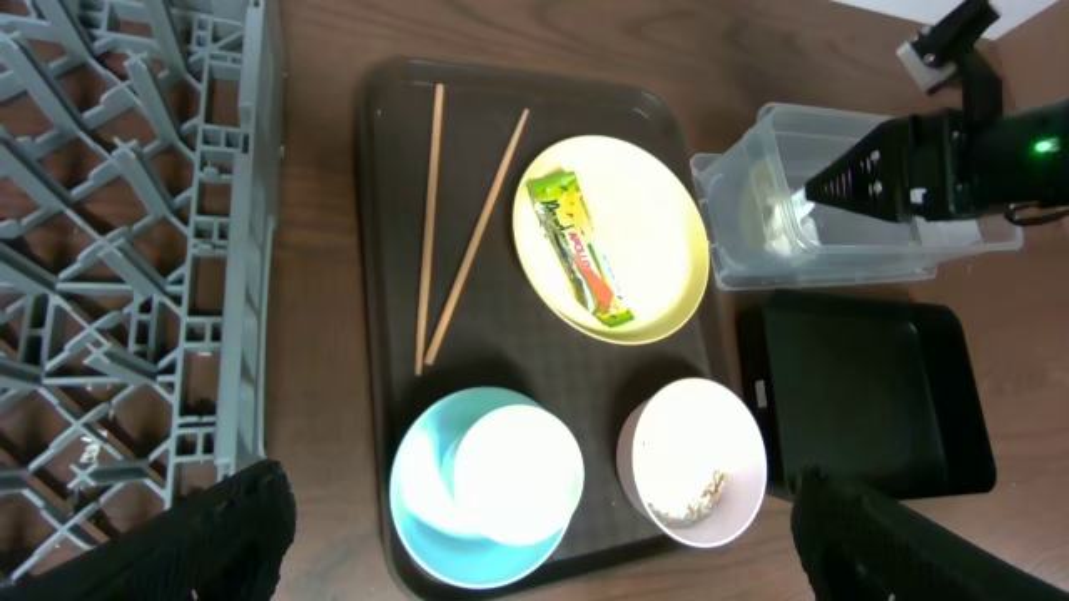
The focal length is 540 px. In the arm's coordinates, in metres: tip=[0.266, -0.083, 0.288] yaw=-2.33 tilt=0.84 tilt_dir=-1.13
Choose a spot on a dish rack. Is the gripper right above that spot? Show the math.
Dish rack: pixel (139, 166)
Going straight down, the gripper lands at: (367, 479)
Error right in the picture ≈ -0.141 m
Error up in the picture ≈ 0.157 m
Picture right, in the arm's axes = (cos(yaw), sin(yaw)) = (cos(-2.33), sin(-2.33)) = (-0.688, -0.725)
Picture up, in the arm's axes = (-sin(yaw), cos(yaw)) = (0.725, -0.688)
Move = error right × picture right + error up × picture up = -0.141 × (-0.688, -0.725) + 0.157 × (0.725, -0.688) = (0.211, -0.006) m
Goal = tip + move = (0.266, -0.083) + (0.211, -0.006) = (0.477, -0.089) m
Length of the move = √(0.211² + (-0.006)²) = 0.211 m
Lined up (within 0.02 m)? 0.211 ≥ 0.02, so no
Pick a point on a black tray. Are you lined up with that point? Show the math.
Black tray: pixel (513, 349)
Going straight down, the gripper lands at: (367, 479)
Error right in the picture ≈ 0.099 m
Error up in the picture ≈ 0.095 m
Picture right, in the arm's axes = (cos(yaw), sin(yaw)) = (cos(-2.33), sin(-2.33)) = (-0.688, -0.725)
Picture up, in the arm's axes = (-sin(yaw), cos(yaw)) = (0.725, -0.688)
Move = error right × picture right + error up × picture up = 0.099 × (-0.688, -0.725) + 0.095 × (0.725, -0.688) = (0.001, -0.137) m
Goal = tip + move = (0.266, -0.083) + (0.001, -0.137) = (0.267, -0.220) m
Length of the move = √(0.001² + (-0.137)²) = 0.137 m
Lined up (within 0.02 m)? 0.137 ≥ 0.02, so no
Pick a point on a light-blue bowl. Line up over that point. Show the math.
Light-blue bowl: pixel (461, 558)
Going straight down, the gripper lands at: (367, 479)
Error right in the picture ≈ 0.061 m
Error up in the picture ≈ -0.048 m
Picture right, in the arm's axes = (cos(yaw), sin(yaw)) = (cos(-2.33), sin(-2.33)) = (-0.688, -0.725)
Picture up, in the arm's axes = (-sin(yaw), cos(yaw)) = (0.725, -0.688)
Move = error right × picture right + error up × picture up = 0.061 × (-0.688, -0.725) + (-0.048) × (0.725, -0.688) = (-0.077, -0.011) m
Goal = tip + move = (0.266, -0.083) + (-0.077, -0.011) = (0.189, -0.094) m
Length of the move = √((-0.077)² + (-0.011)²) = 0.078 m
Already lined up (within 0.02 m)? 0.078 ≥ 0.02, so no
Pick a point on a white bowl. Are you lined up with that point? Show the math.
White bowl: pixel (692, 434)
Going straight down, the gripper lands at: (367, 479)
Error right in the picture ≈ 0.248 m
Error up in the picture ≈ 0.035 m
Picture right, in the arm's axes = (cos(yaw), sin(yaw)) = (cos(-2.33), sin(-2.33)) = (-0.688, -0.725)
Picture up, in the arm's axes = (-sin(yaw), cos(yaw)) = (0.725, -0.688)
Move = error right × picture right + error up × picture up = 0.248 × (-0.688, -0.725) + 0.035 × (0.725, -0.688) = (-0.145, -0.204) m
Goal = tip + move = (0.266, -0.083) + (-0.145, -0.204) = (0.121, -0.287) m
Length of the move = √((-0.145)² + (-0.204)²) = 0.250 m
Lined up (within 0.02 m)? 0.250 ≥ 0.02, so no
